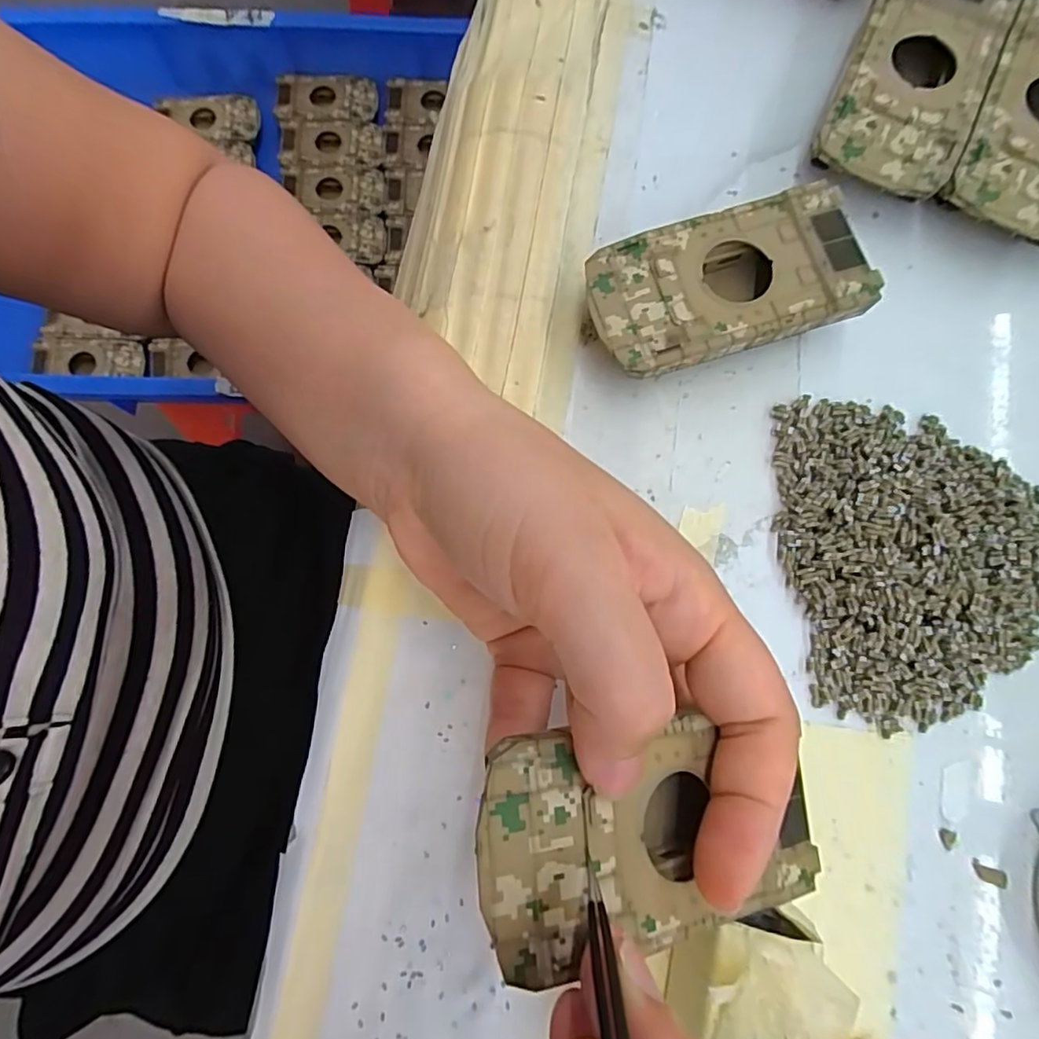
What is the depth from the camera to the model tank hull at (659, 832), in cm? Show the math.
Edges: (477, 876), (805, 804)
Physical span across the view ≈ 8.4 cm
Apparent span = sqrt((805 - 477)^2 + (876 - 804)^2) = 336 px
Focal length ≈ 590 px
Depth = focal length * physical span / apparent span = 590 * 8.4 / 336 = 14.8 cm
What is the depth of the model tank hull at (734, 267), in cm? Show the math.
Edges: (591, 322), (859, 243)
Physical span across the view ≈ 10.4 cm
Apparent span = sqrt((859 - 591)^2 + (322 - 243)^2) = 279 px
Depth = focal length * physical span / apparent span = 590 * 10.4 / 279 = 22.0 cm
